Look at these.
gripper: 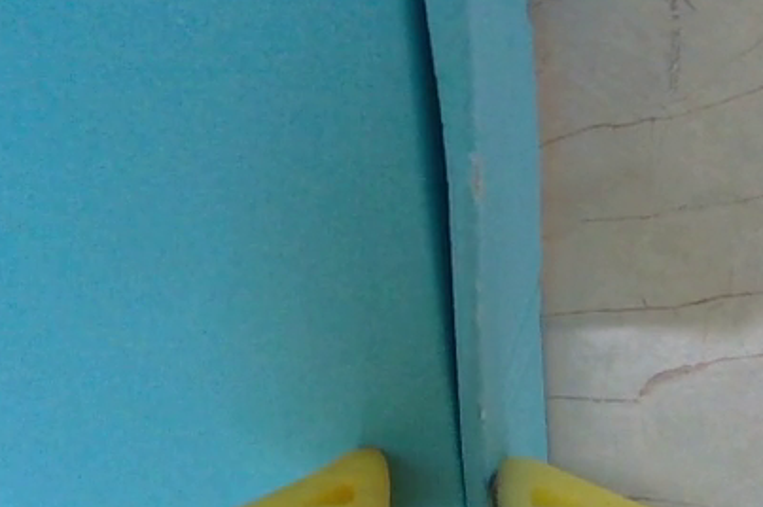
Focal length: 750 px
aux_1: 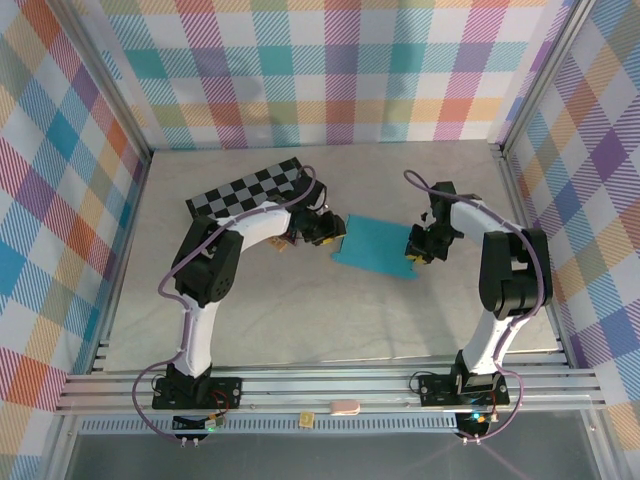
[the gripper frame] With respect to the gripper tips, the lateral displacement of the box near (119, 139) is 3.6 cm left.
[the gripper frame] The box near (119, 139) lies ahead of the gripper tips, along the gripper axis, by 0.9 cm.
